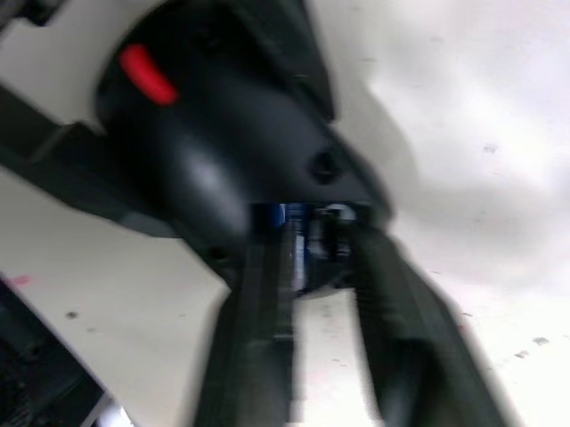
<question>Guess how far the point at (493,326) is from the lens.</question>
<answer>13.5 cm</answer>
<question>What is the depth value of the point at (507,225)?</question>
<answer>12.4 cm</answer>
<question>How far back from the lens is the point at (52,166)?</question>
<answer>9.7 cm</answer>
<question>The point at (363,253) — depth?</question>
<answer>8.2 cm</answer>
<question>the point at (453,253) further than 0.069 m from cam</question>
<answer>Yep</answer>
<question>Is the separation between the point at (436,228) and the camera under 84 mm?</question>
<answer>Nope</answer>
